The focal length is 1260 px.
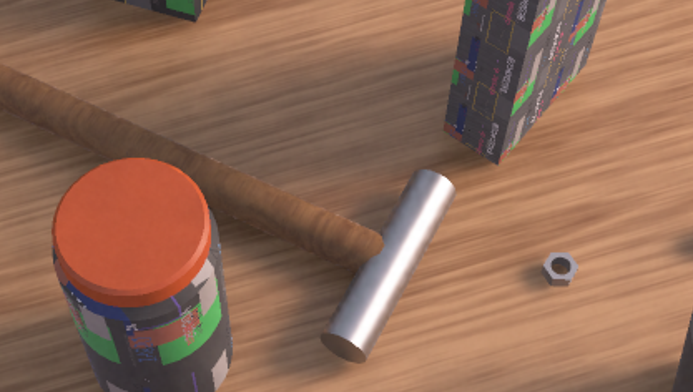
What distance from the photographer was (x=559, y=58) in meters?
0.692

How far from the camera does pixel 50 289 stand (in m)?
0.672

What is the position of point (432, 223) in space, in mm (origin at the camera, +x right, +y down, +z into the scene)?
(46, 15, 675)

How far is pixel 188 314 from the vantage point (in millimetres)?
547

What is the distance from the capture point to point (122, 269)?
1.711ft

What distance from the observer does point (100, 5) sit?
772 mm

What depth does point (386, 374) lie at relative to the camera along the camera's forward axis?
65.3cm

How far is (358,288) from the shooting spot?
65.0 centimetres

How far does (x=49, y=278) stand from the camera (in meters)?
0.675

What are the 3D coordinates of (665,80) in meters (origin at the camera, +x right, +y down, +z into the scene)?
(0.185, -0.067, 0.752)
